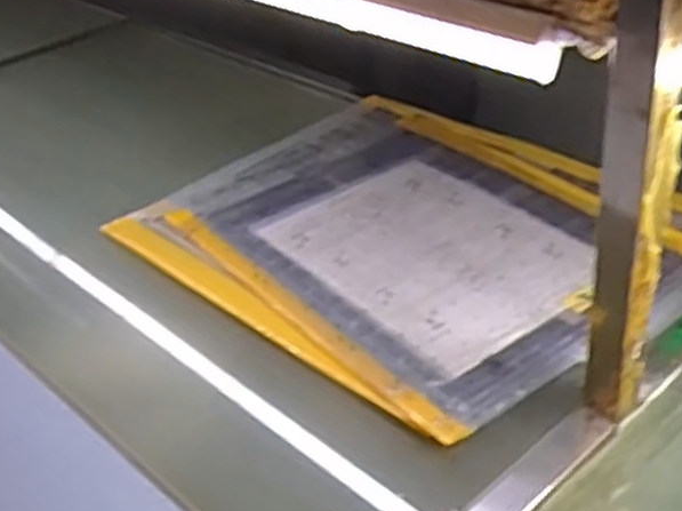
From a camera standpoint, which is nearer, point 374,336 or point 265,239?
point 374,336

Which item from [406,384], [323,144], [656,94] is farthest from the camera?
[323,144]

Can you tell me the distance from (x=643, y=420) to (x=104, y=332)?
703 millimetres

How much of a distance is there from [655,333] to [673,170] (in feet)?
0.748

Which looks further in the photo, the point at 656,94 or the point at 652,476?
the point at 652,476

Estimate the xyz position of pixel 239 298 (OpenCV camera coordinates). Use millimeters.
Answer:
(-92, 39, 813)

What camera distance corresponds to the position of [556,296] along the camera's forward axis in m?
0.775

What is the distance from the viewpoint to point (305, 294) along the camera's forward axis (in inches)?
31.74

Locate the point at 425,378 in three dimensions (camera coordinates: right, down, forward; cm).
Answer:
(6.6, 9.6, 69.9)

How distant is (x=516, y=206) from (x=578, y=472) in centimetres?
33.5

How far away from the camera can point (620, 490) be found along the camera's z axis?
23.93 inches

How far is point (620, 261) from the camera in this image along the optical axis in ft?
1.891

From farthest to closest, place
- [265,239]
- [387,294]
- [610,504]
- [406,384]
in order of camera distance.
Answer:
[265,239] → [387,294] → [406,384] → [610,504]

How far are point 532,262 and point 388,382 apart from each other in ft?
0.660

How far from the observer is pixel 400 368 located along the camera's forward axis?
714mm

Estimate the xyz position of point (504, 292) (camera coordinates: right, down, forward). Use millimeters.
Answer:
(142, 32, 784)

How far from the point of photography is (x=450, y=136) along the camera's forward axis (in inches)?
41.25

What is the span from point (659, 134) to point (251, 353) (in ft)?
1.336

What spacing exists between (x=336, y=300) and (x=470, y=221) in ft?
0.548

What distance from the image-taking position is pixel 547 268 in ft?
2.655

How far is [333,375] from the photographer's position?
2.418 feet

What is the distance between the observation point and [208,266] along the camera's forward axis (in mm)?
845

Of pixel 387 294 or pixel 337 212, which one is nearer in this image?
pixel 387 294
